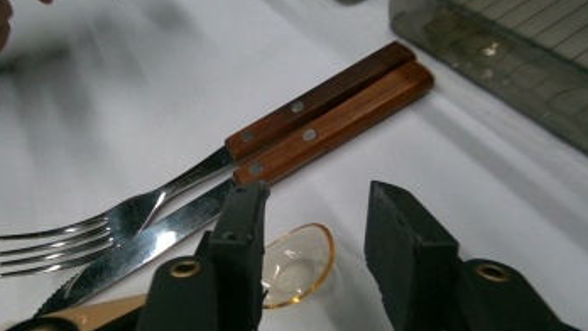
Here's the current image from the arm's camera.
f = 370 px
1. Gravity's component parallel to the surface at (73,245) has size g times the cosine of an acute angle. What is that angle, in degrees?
Around 84°.
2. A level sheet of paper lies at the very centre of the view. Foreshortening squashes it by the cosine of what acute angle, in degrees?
Around 37°.
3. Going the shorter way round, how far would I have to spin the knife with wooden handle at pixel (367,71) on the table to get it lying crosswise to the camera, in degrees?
Around 29°.
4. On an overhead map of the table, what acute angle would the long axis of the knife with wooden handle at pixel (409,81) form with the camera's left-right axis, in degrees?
Around 30°.
